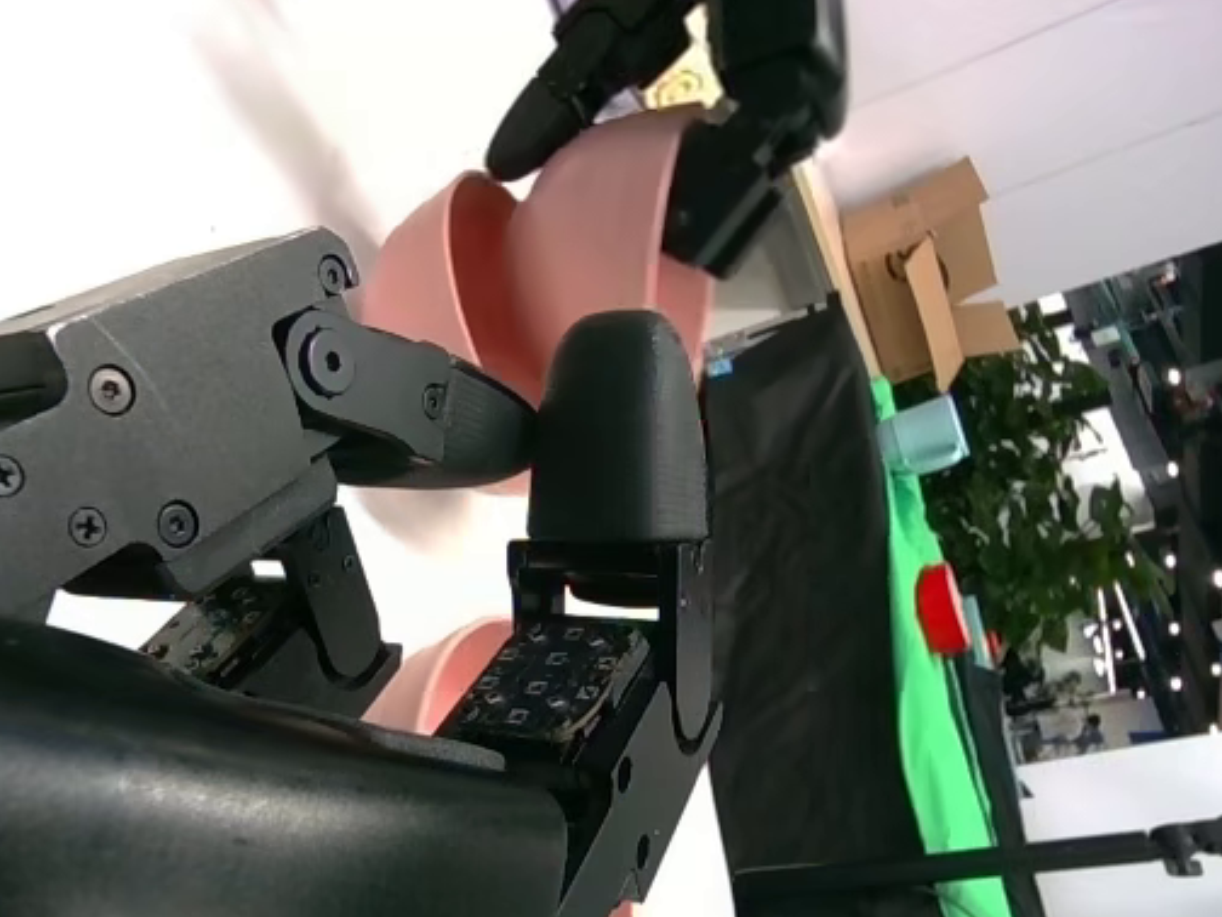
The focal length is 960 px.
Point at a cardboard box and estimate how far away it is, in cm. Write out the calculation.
Location: (915, 246)
Edge pixels: (906, 188), (956, 375)
Size in pixels = sqrt((956 - 906)^2 + (375 - 188)^2) = 194 px
True size ≈ 44.3 cm
Depth = focal length * true size / size in pixels = 960 * 44.3 / 194 = 219.2 cm
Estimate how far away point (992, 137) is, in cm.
215.4
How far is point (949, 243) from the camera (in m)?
2.168
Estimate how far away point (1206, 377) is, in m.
4.129
